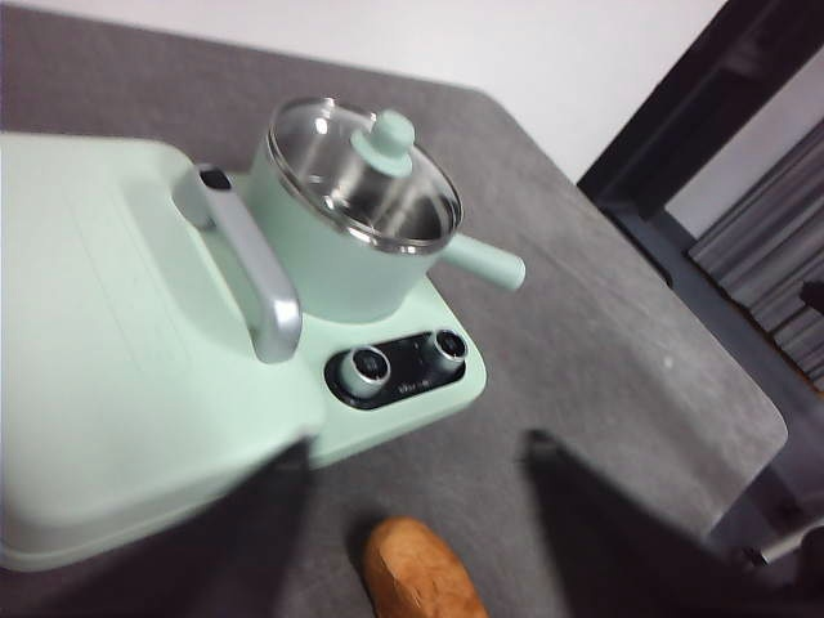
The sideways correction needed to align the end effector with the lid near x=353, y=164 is 5 centimetres to the left.
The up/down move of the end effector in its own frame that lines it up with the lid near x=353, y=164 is 2 centimetres up.
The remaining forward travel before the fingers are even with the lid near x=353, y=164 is 31 centimetres.
